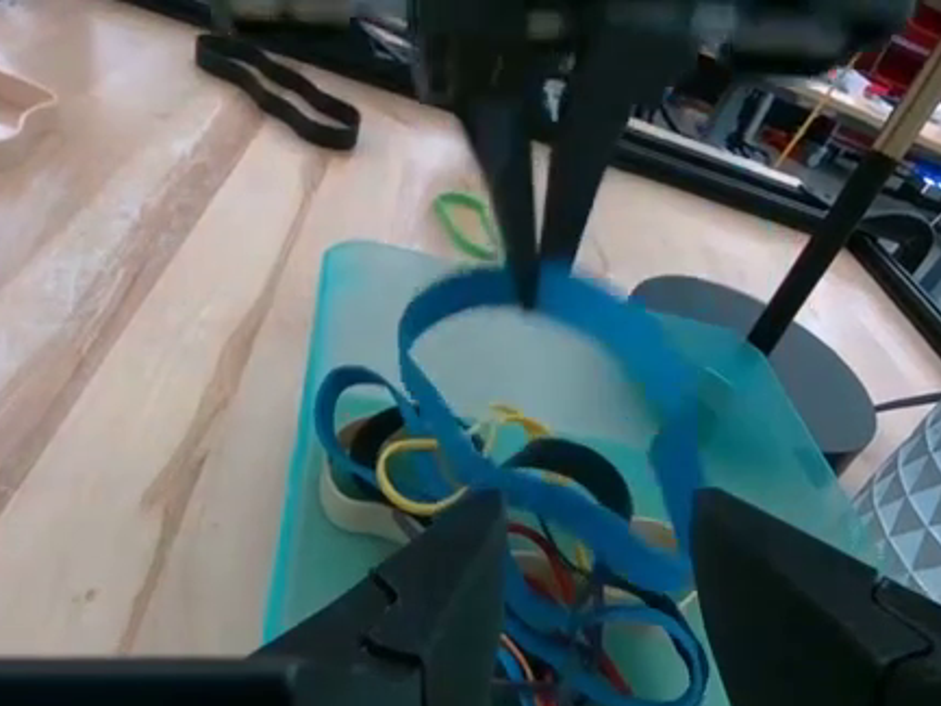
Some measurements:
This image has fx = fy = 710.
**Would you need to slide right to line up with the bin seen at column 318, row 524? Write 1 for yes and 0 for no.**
0

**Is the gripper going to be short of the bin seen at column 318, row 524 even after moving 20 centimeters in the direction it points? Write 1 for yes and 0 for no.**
0

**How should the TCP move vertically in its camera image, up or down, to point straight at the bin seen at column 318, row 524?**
Down, in its own frame.

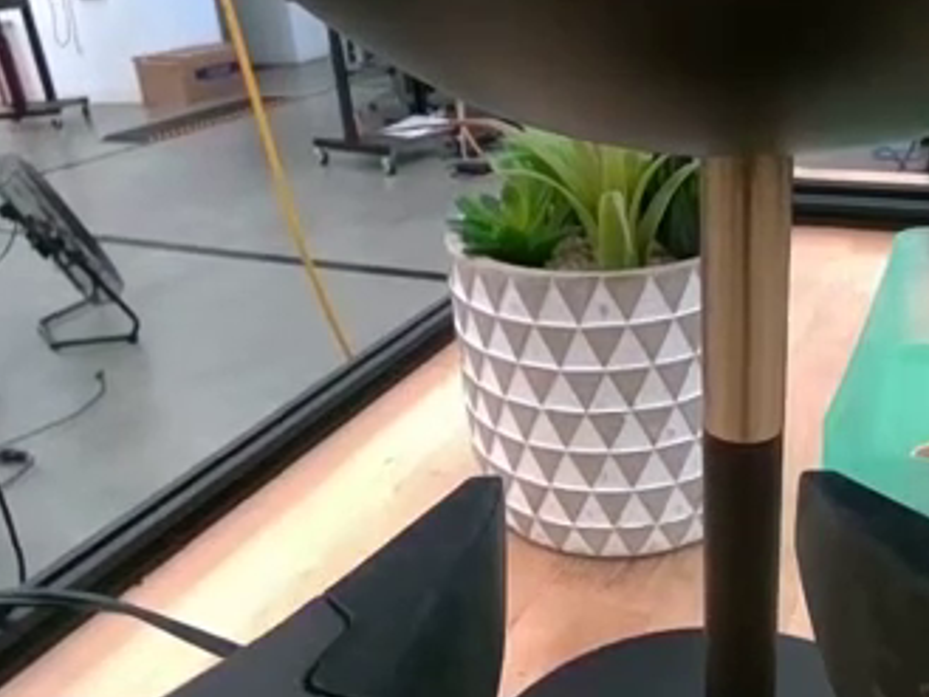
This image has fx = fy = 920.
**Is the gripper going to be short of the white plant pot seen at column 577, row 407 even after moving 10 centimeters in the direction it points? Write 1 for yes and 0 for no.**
1

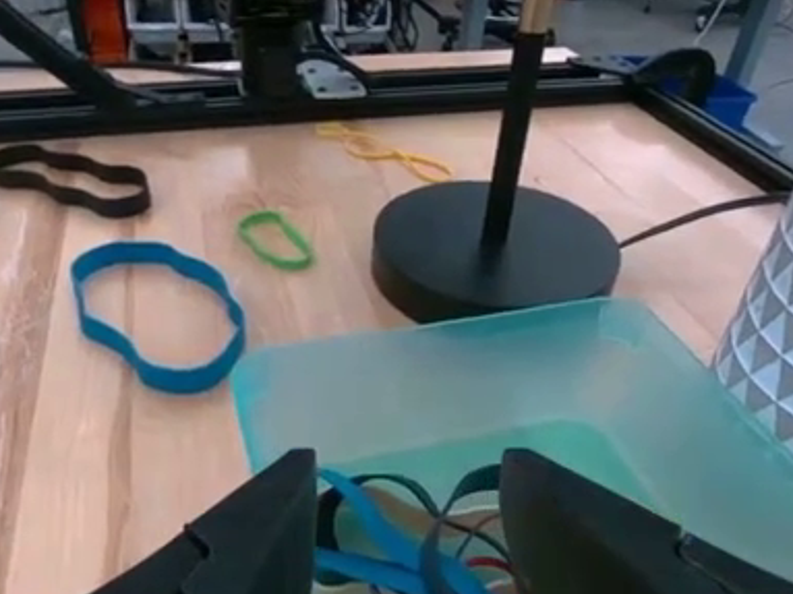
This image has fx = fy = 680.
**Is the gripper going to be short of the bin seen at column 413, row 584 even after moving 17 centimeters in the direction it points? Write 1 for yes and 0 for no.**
0

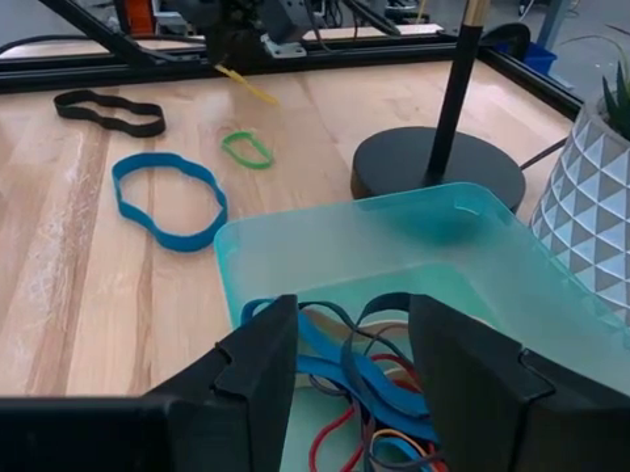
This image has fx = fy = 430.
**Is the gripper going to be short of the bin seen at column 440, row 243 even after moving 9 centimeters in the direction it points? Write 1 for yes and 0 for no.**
1

